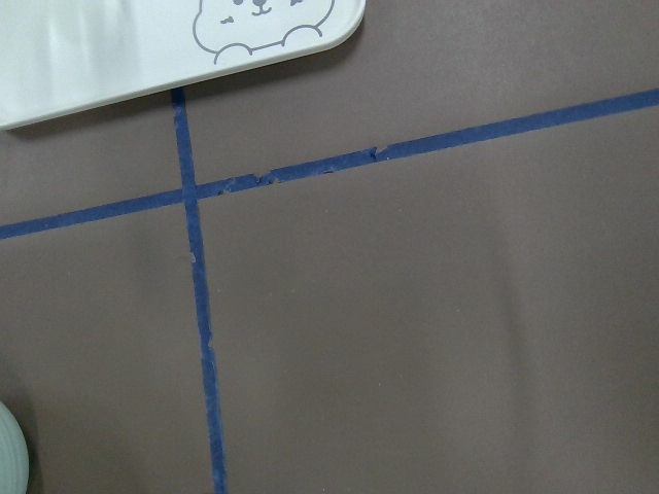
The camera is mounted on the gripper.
Please give distance of the point at x=431, y=437 from the point at x=264, y=148. Answer in millimeters.
214 mm
I'm trying to tell which is farther from the camera, the point at x=407, y=415 or the point at x=8, y=302.
the point at x=8, y=302
At what distance from the camera does the point at x=280, y=478 appear? Answer in millimeters.
300 mm
What's the camera's distance to the point at x=431, y=437? Answer in millimeters.
286 mm
what is distance of the point at x=264, y=148 to the camera
Answer in millimeters.
325 mm
Is the point at x=557, y=182 or is the point at x=233, y=45 the farther one from the camera?
the point at x=233, y=45
What's the distance between the point at x=280, y=478 and the point at x=557, y=182? Answer in millimeters.
251 mm
